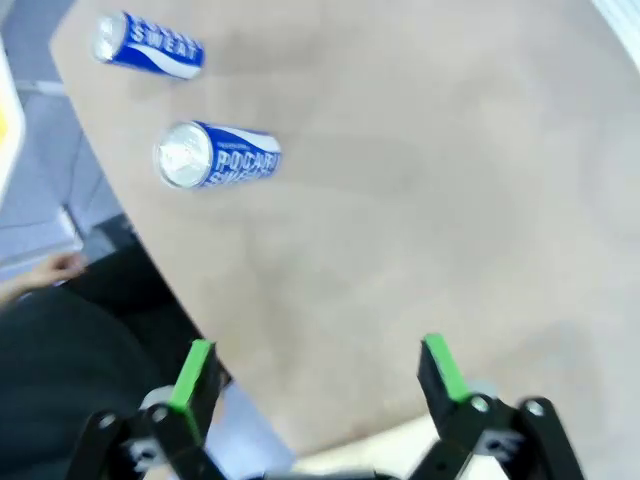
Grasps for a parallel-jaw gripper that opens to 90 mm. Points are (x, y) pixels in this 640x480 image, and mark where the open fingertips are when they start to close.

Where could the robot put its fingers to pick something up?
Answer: [[203, 199], [207, 111]]

